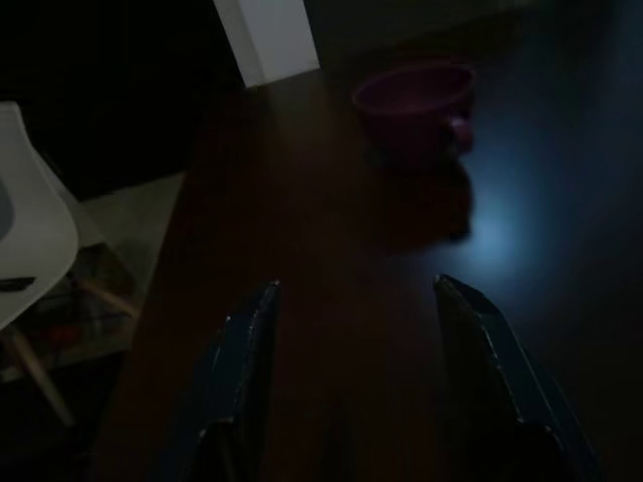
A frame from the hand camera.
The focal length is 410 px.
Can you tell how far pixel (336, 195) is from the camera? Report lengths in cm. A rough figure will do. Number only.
35
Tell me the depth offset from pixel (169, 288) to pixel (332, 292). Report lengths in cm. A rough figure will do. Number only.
-5
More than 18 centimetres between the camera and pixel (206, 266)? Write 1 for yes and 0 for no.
1
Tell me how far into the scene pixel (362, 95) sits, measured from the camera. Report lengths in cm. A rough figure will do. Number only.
36
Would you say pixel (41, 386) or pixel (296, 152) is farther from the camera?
pixel (41, 386)
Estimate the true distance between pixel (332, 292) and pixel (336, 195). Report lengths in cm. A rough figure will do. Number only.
12
